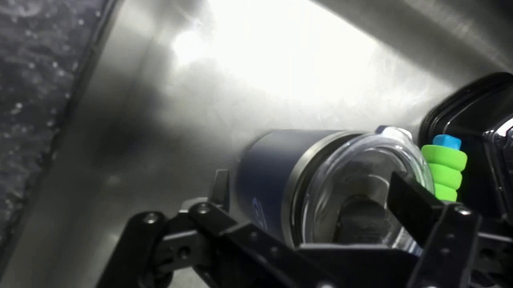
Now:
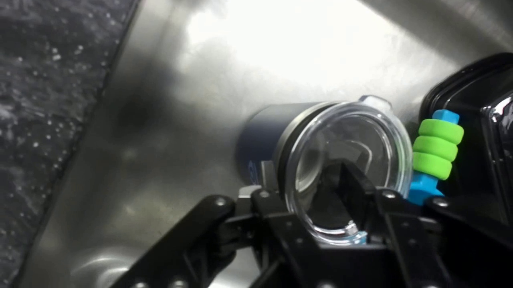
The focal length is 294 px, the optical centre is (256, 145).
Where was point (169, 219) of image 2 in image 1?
hidden
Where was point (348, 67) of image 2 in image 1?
[342, 93]
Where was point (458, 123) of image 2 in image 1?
[460, 148]
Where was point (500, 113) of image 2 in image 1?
[503, 136]
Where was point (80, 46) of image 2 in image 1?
[18, 104]
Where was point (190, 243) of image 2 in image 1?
on the gripper
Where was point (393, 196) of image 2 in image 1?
on the gripper
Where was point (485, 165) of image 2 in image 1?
[492, 192]
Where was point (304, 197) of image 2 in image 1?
hidden
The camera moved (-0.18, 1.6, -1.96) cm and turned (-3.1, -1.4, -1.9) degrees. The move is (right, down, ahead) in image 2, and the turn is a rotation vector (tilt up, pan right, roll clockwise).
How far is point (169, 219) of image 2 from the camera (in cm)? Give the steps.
In image 1: hidden, so can't triangulate
Depth by eye ≈ 24.7 cm
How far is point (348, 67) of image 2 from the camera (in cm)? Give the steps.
In image 1: (342, 93)
Lens distortion: small
Corrected for the turn = (342, 93) rotated by (3.1, 1.4, 1.9) degrees = (353, 79)
Disparity in y = 79 - 67 = 12 px
Pixels from centre = 79 - 145 = -66 px
Depth = (focal length * move down - pixels from centre * move ahead) / disparity = (294 * 1.6 - (-66) * (-1.96)) / 12 = (470.4 - 129.36) / 12 = 341.04 / 12 = 28.4 cm
